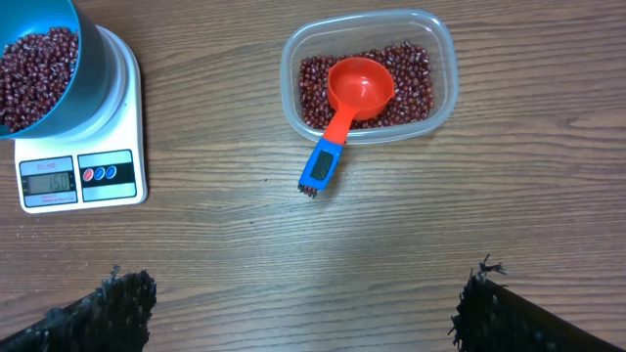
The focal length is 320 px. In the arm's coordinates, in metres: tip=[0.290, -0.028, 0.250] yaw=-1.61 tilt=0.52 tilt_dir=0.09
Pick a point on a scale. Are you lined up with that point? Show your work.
Scale: at (79, 166)
Where the gripper would land: (328, 225)
Gap right in the picture ≈ -0.289 m
Gap up in the picture ≈ 0.066 m
Picture right, in the arm's axes = (cos(yaw), sin(yaw)) = (cos(-1.61), sin(-1.61)) = (-0.039, -0.999)
Picture up, in the arm's axes = (-sin(yaw), cos(yaw)) = (0.999, -0.039)
Move = gap right × picture right + gap up × picture up = -0.289 × (-0.039, -0.999) + 0.066 × (0.999, -0.039) = (0.077, 0.286) m
Target = tip + move = (0.290, -0.028) + (0.077, 0.286) = (0.367, 0.258) m
Length of the move = √(0.077² + 0.286²) = 0.296 m
Lined up (within 0.02 m)? 0.296 ≥ 0.02, so no
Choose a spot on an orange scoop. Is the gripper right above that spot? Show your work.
Orange scoop: at (359, 77)
Where the gripper would land: (328, 225)
Gap right in the picture ≈ 0.033 m
Gap up in the picture ≈ 0.155 m
Picture right, in the arm's axes = (cos(yaw), sin(yaw)) = (cos(-1.61), sin(-1.61)) = (-0.039, -0.999)
Picture up, in the arm's axes = (-sin(yaw), cos(yaw)) = (0.999, -0.039)
Move = gap right × picture right + gap up × picture up = 0.033 × (-0.039, -0.999) + 0.155 × (0.999, -0.039) = (0.154, -0.039) m
Target = tip + move = (0.290, -0.028) + (0.154, -0.039) = (0.444, -0.067) m
Length of the move = √(0.154² + (-0.039)²) = 0.159 m
Lined up (within 0.02 m)? 0.159 ≥ 0.02, so no
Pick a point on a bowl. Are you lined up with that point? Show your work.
Bowl: at (346, 34)
Where the gripper would land: (328, 225)
Gap right in the picture ≈ 0.020 m
Gap up in the picture ≈ 0.189 m
Picture right, in the arm's axes = (cos(yaw), sin(yaw)) = (cos(-1.61), sin(-1.61)) = (-0.039, -0.999)
Picture up, in the arm's axes = (-sin(yaw), cos(yaw)) = (0.999, -0.039)
Move = gap right × picture right + gap up × picture up = 0.020 × (-0.039, -0.999) + 0.189 × (0.999, -0.039) = (0.188, -0.027) m
Target = tip + move = (0.290, -0.028) + (0.188, -0.027) = (0.478, -0.055) m
Length of the move = √(0.188² + (-0.027)²) = 0.190 m
Lined up (within 0.02 m)? 0.190 ≥ 0.02, so no
